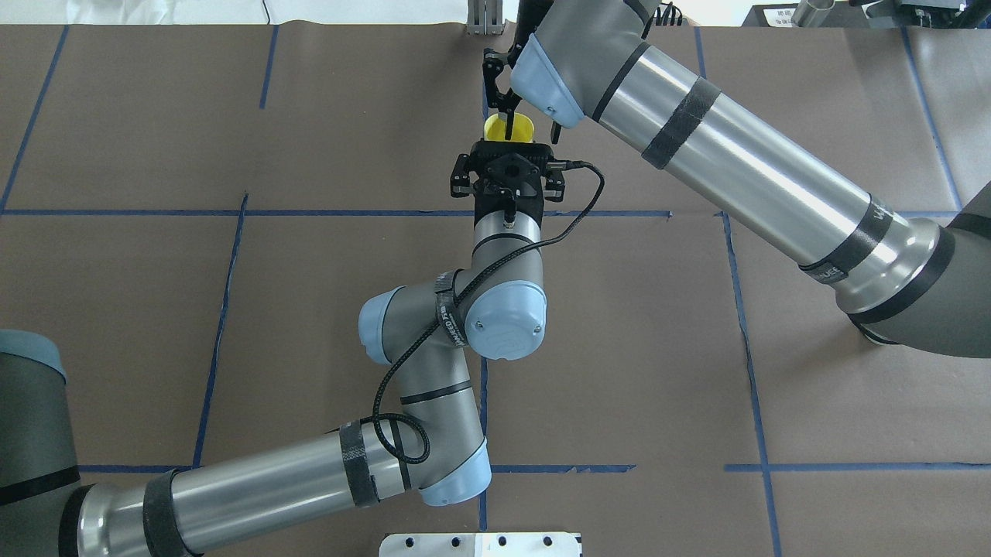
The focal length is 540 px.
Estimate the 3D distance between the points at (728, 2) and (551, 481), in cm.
109.6
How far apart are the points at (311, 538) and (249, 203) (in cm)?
53.0
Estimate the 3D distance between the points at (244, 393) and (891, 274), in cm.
78.8
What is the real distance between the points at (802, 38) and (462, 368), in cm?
95.5
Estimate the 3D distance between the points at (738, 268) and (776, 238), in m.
0.447
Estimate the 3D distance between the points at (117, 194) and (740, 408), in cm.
104.7
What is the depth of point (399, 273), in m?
0.861
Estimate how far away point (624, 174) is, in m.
0.928
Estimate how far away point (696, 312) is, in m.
0.842
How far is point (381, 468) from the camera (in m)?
0.510
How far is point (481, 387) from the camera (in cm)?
79.4
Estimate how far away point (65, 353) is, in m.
0.806
